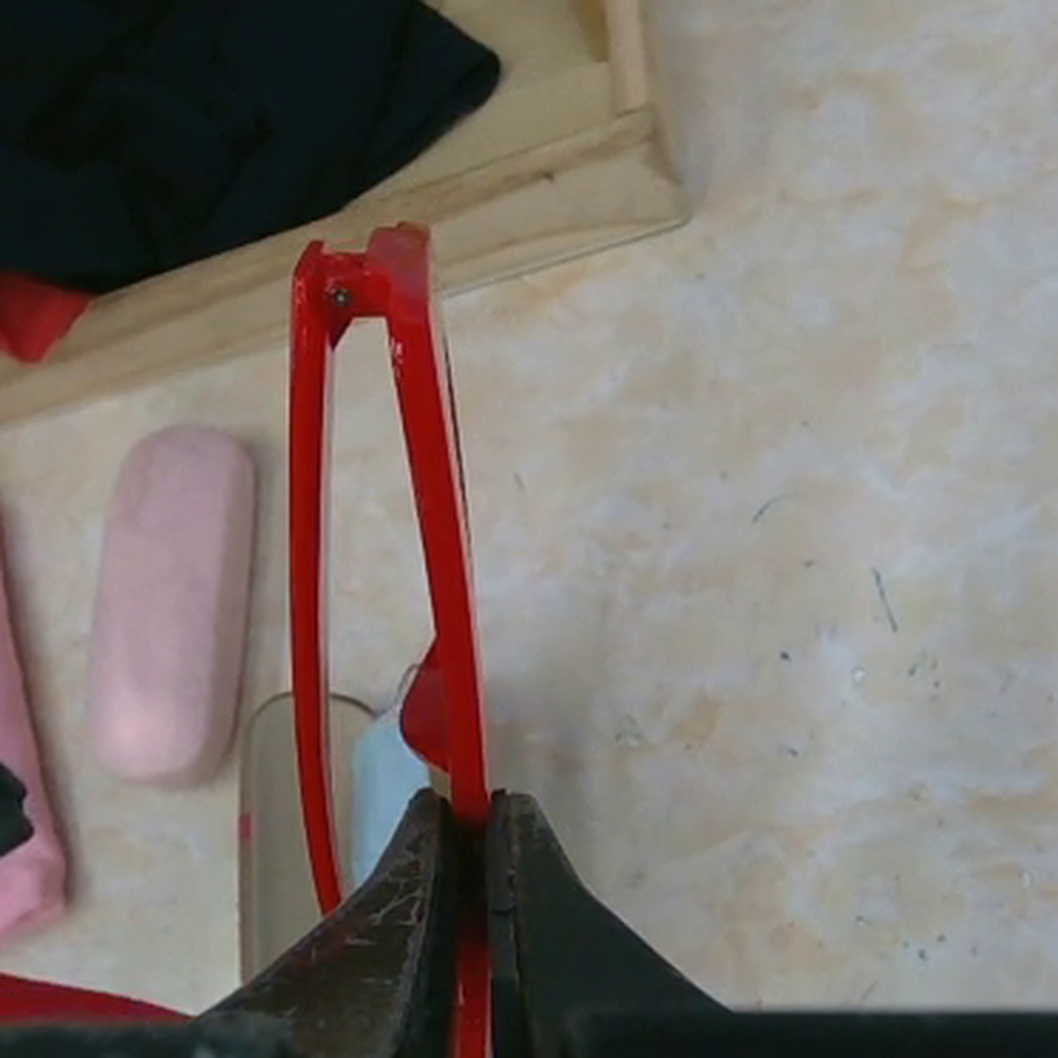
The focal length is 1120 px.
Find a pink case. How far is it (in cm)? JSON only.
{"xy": [165, 650], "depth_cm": 44.8}
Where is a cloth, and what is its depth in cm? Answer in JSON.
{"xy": [92, 129], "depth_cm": 47.3}
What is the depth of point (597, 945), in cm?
9.2
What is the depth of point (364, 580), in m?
0.47
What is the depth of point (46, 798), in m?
0.49
